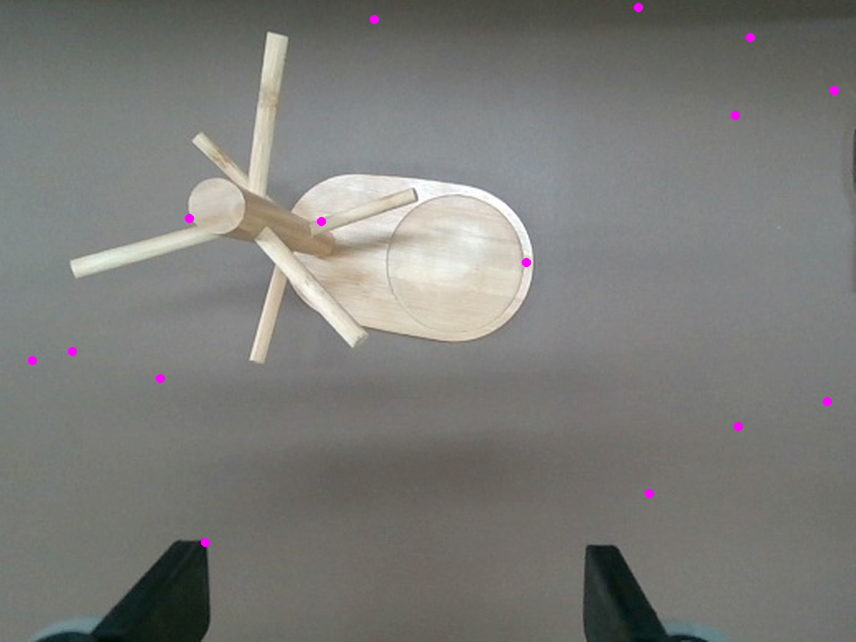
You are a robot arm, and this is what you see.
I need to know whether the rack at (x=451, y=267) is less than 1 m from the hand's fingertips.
Yes
